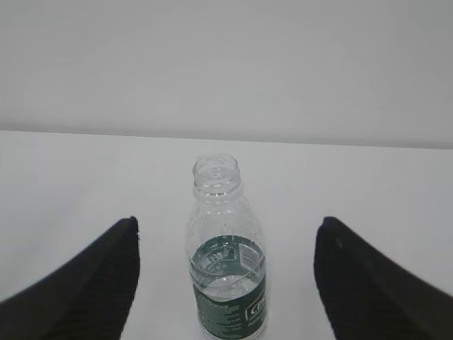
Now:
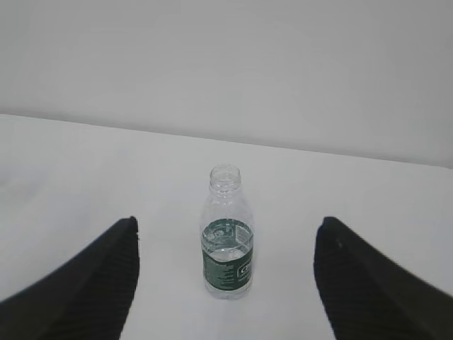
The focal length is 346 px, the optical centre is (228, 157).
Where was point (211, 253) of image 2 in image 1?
[205, 290]
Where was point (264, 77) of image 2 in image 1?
[261, 58]
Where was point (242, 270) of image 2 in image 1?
[252, 311]
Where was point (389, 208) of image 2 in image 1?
[435, 207]
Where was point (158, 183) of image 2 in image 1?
[139, 197]
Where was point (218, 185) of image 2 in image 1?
[206, 185]
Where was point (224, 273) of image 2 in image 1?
[226, 317]
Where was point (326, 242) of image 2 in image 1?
on the gripper
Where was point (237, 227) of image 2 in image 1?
[241, 246]
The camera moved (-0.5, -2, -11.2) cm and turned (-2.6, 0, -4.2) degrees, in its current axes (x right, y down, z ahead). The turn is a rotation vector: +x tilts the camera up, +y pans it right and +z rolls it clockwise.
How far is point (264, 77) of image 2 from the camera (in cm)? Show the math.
Same point in image 1: (261, 58)
Lens distortion: small
Corrected for the turn = (261, 58) rotated by (2.6, 0, 4.2) degrees = (269, 44)
Parallax in y = 44 - 77 = -33 px
Pixels from centre = 44 - 157 = -113 px
Depth = (focal length * move down - pixels from centre * move ahead) / parallax = (346 * (-2) - (-113) * (-11.2)) / (-33) = (-692 - 1265.6) / (-33) = -1957.6 / (-33) = 59.3 cm
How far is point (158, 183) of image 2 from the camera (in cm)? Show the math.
Same point in image 1: (139, 197)
Lens distortion: small
Corrected for the turn = (139, 197) rotated by (2.6, 0, 4.2) degrees = (137, 175)
Parallax in x = 137 - 158 = -21 px
Pixels from centre = 137 - 228 = -91 px
Depth = (focal length * move right - pixels from centre * move ahead) / parallax = (346 * (-0.5) - (-91) * (-11.2)) / (-21) = (-173 - 1019.2) / (-21) = -1192.2 / (-21) = 56.8 cm
